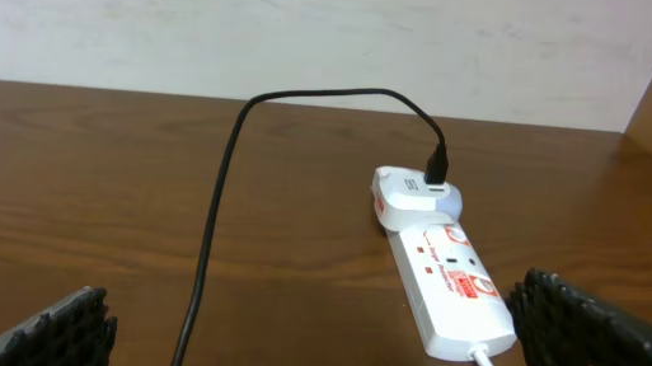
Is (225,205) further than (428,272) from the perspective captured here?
Yes

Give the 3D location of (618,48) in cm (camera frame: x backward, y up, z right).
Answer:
(-60.8, 19.3, 41.7)

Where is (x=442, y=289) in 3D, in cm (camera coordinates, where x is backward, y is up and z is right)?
(-30.4, -7.6, 8.3)

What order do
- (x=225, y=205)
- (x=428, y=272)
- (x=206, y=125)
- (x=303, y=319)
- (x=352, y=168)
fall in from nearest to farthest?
(x=303, y=319)
(x=428, y=272)
(x=225, y=205)
(x=352, y=168)
(x=206, y=125)

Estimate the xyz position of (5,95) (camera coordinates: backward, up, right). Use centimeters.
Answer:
(-51.9, 11.7, -43.2)

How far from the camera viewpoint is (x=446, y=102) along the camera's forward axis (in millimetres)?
636

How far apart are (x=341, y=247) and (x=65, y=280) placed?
0.218 meters

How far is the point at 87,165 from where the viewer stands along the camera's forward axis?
16.28 inches

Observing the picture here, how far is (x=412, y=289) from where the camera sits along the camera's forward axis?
316 millimetres

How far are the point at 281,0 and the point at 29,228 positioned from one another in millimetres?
396

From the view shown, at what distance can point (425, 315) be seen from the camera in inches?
11.52

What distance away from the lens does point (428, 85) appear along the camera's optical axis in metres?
0.618

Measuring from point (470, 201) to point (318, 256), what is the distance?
196mm

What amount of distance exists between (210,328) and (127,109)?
0.369m

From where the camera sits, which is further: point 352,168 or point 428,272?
point 352,168

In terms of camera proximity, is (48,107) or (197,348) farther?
(48,107)

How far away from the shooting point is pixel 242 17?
542 millimetres

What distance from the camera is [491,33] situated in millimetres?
582

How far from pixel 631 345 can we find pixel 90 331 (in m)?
0.101

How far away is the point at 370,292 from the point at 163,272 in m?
0.161

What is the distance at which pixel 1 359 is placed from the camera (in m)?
0.067

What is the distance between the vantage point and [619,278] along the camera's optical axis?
38.2 cm

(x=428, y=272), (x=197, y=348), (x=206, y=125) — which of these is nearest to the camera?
(x=197, y=348)
